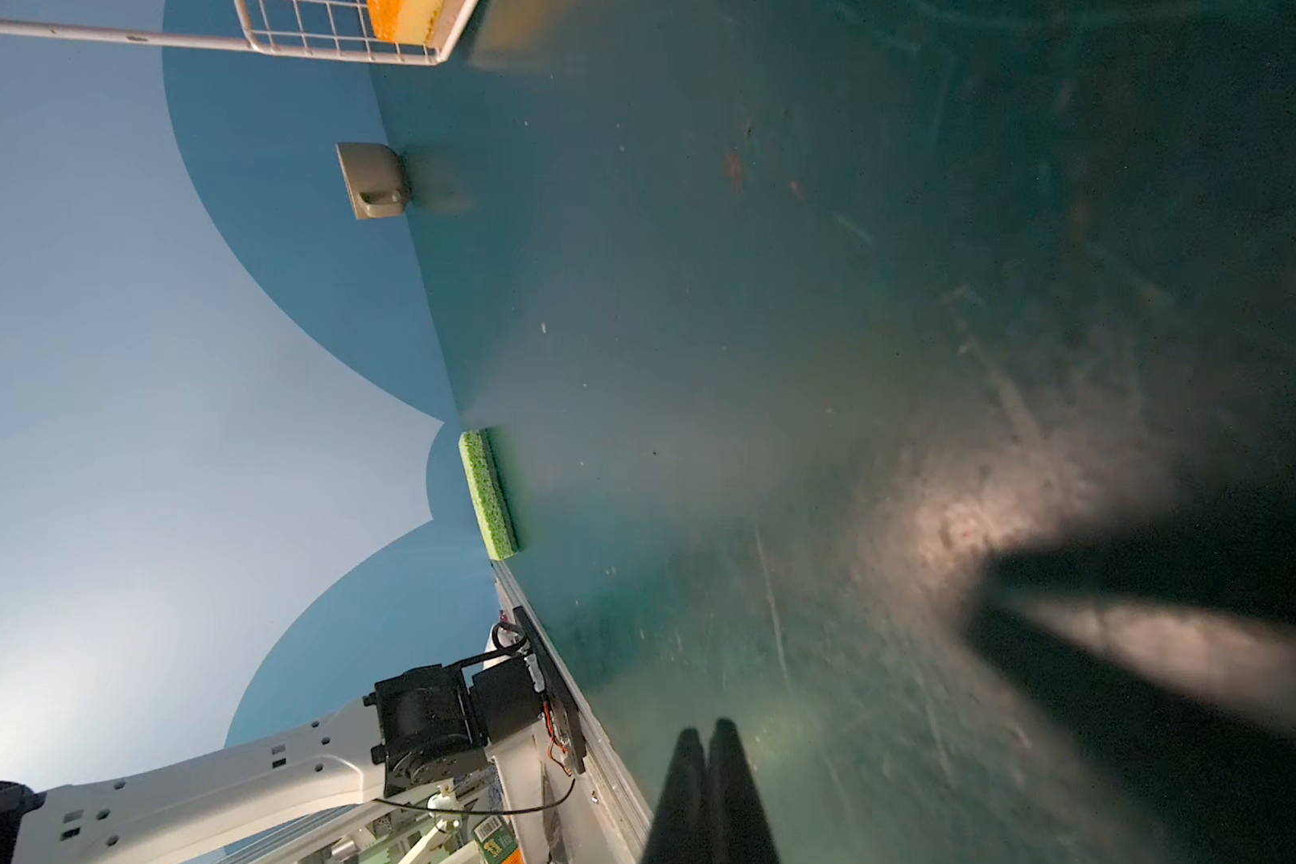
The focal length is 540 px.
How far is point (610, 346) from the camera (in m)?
0.19
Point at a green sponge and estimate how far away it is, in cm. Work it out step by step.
Position in the image: (491, 508)
Edge pixels: (470, 432), (505, 558)
Size in the image = sqrt((505 - 470)**2 + (558 - 432)**2) = 131 px
Physical size ~ 11.5 cm
Depth = focal length * physical size / size in the image = 540 * 11.5 / 131 = 47.4 cm
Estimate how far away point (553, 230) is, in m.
0.21
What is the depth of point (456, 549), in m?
0.78
